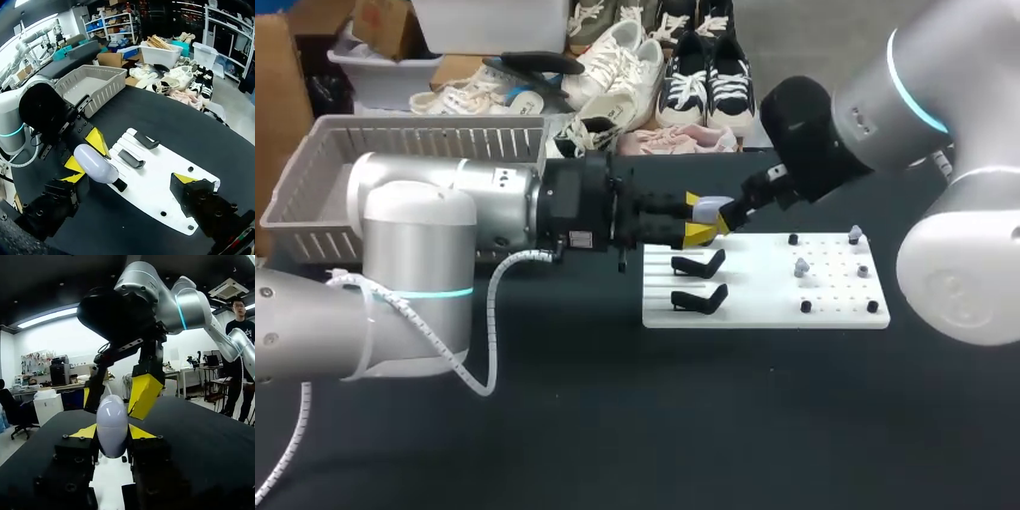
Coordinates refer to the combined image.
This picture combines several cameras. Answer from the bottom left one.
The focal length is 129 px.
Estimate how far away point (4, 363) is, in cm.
253.3
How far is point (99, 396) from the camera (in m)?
0.197
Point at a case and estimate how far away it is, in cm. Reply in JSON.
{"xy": [112, 423], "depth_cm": 8.7}
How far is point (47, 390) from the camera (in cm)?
209.7
